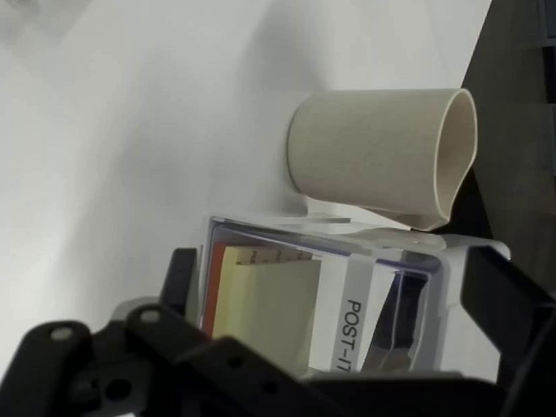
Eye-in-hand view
range the spot at column 3, row 133 to the spot at column 167, row 184 (centimetres): 8.9
the spot at column 167, row 184 z-depth (centimetres): 25.6
the spot at column 198, row 45 or the spot at column 532, row 1 in front: spot at column 198, row 45
